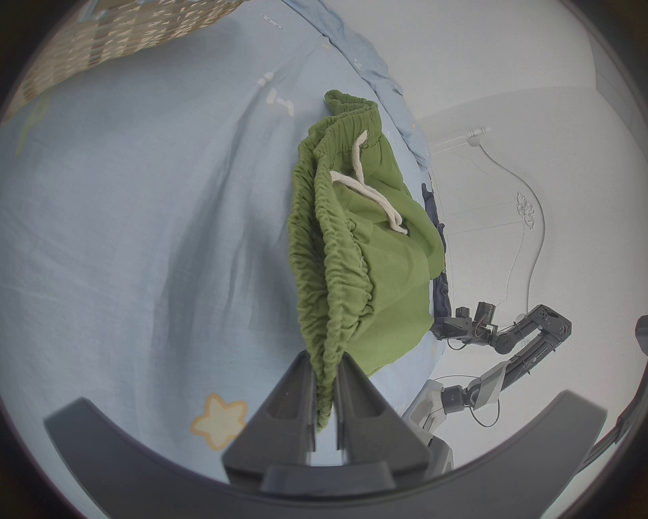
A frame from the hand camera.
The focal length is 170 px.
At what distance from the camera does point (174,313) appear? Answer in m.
0.064 m
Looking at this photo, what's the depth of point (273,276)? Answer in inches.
4.4 in
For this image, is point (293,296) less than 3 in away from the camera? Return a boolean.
false
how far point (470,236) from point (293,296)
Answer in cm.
111.7 cm
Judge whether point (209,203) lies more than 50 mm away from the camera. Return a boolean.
true
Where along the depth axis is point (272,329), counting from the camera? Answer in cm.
10.3 cm
